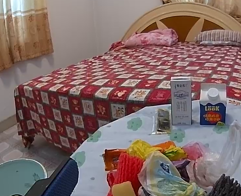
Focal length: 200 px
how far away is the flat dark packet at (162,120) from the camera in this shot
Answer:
55.3 centimetres
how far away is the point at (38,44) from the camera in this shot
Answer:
243.3 centimetres
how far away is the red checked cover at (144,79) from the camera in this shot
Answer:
99.3 centimetres
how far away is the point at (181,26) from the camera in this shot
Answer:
252.2 centimetres
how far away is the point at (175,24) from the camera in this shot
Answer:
256.5 centimetres
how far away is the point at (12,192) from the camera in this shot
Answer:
49.1 centimetres
